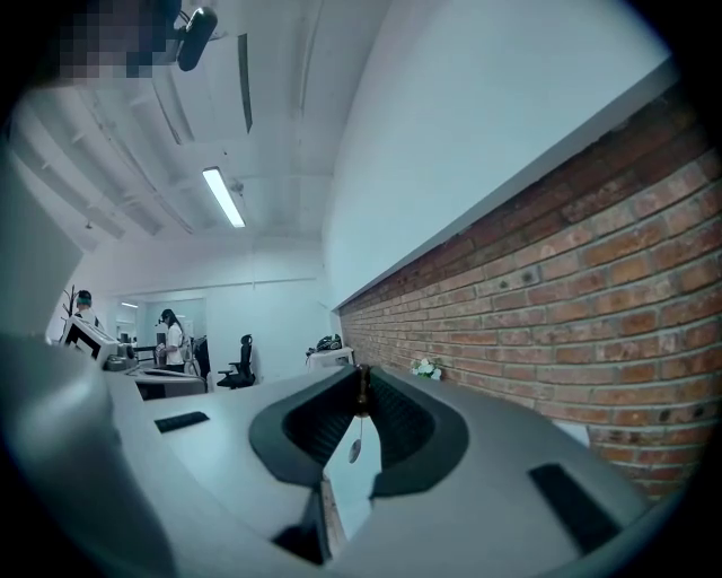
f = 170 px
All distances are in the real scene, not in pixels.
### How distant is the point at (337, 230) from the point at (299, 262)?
~164.9 centimeters

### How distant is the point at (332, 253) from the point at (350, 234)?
~96.4 centimeters

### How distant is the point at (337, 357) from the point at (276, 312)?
~150.2 centimeters

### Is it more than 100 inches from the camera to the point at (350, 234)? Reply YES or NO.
NO

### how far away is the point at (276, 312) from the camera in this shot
~297.0 centimeters

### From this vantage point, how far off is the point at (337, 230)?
~199.1 centimeters

